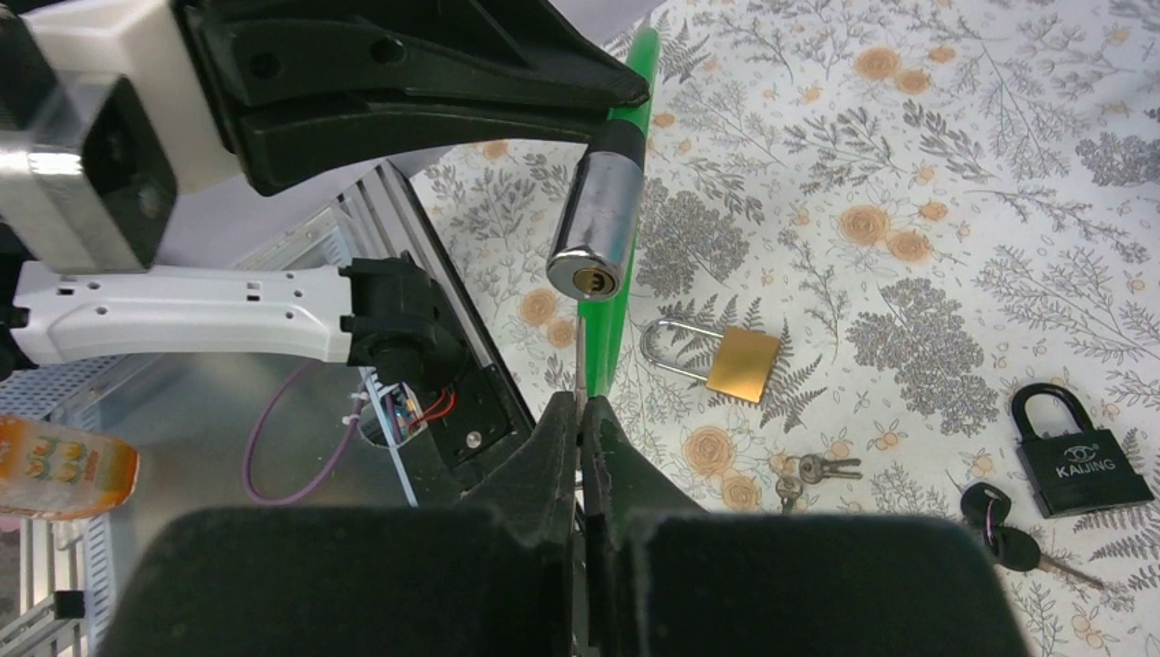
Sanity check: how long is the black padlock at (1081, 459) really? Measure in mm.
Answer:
Around 86 millimeters, longest side.
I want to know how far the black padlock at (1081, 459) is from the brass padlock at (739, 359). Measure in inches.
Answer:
About 9.0 inches apart.
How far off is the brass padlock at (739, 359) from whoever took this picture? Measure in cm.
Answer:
The brass padlock at (739, 359) sits about 48.2 centimeters away.
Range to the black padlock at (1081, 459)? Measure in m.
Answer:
The camera is 0.377 meters from the black padlock at (1081, 459).
